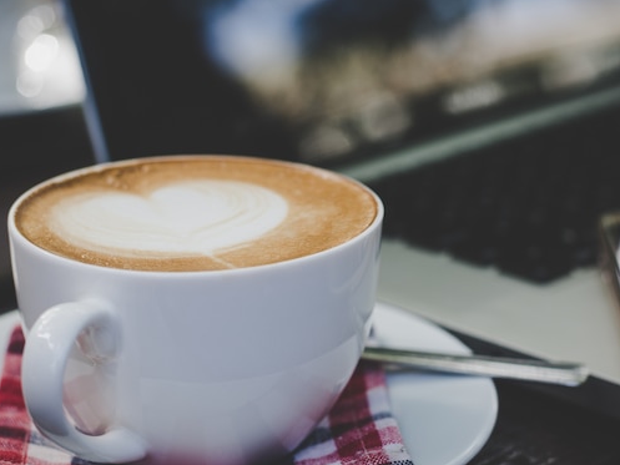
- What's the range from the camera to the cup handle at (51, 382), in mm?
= 314
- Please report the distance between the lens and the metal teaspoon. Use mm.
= 385
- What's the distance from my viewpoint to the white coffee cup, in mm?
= 321
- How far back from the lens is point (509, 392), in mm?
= 388
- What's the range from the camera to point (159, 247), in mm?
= 346
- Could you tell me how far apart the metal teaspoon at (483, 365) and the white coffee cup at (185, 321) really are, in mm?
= 104
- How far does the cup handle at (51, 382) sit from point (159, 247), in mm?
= 51
